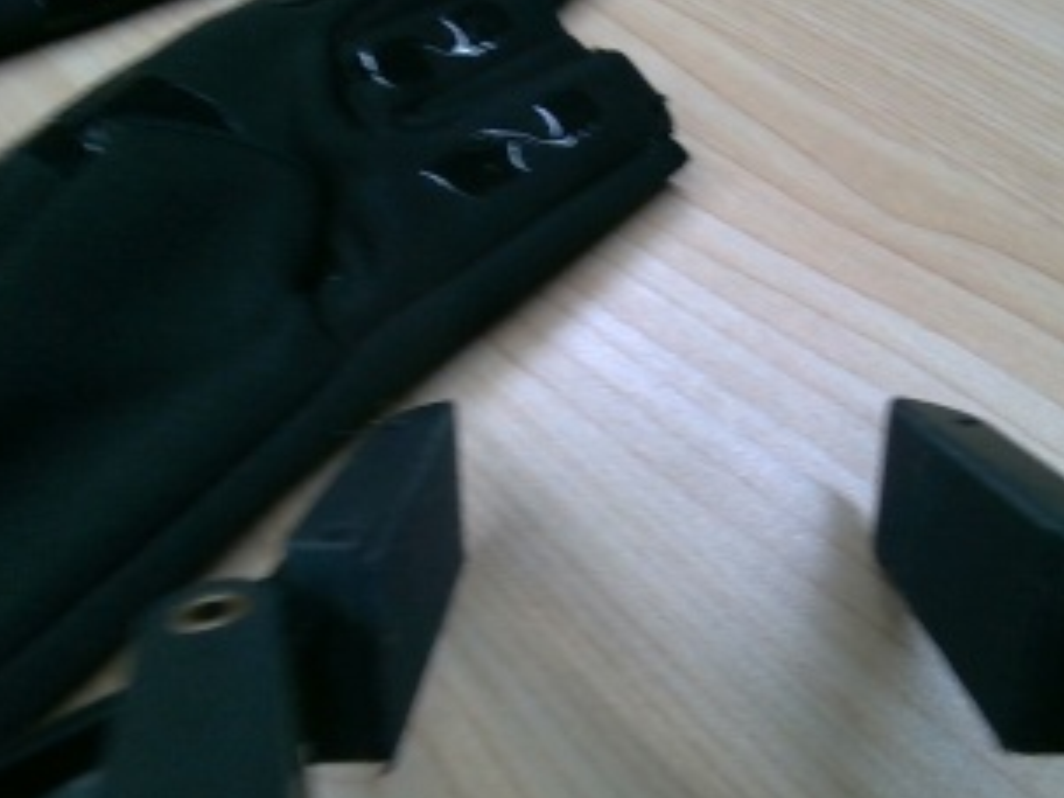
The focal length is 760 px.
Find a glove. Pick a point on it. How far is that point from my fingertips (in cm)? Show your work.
Where the fingertips would meet: pixel (664, 442), depth ≈ 11.2 cm
Glove: pixel (176, 295), depth ≈ 11.2 cm
Ahead = object depth - fingertip depth = 11.2 - 11.2 = 0.0 cm
Right of the fingertips ≈ -7.2 cm
Down from the fingertips ≈ -2.2 cm
Distance = √(ahead² + right² + down²) = √(0.0² + (-7.2)² + (-2.2)²) = 7.5 cm
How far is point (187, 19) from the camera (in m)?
0.16
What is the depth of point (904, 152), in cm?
14.5
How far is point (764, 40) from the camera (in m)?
0.16
